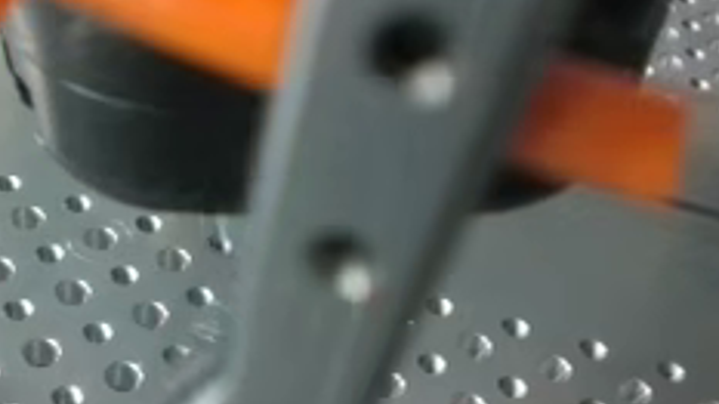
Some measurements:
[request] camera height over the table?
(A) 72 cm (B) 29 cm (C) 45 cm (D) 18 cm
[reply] (D) 18 cm
